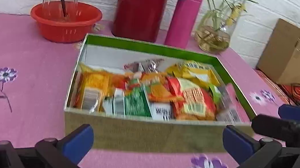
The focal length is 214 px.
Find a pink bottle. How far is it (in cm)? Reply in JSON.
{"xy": [183, 16], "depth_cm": 52.6}
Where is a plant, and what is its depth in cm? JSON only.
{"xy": [213, 34], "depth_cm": 63.4}
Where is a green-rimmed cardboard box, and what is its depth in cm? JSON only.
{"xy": [153, 134], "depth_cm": 25.7}
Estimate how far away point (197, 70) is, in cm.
40.5
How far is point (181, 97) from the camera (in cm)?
30.7
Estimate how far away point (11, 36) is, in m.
0.43
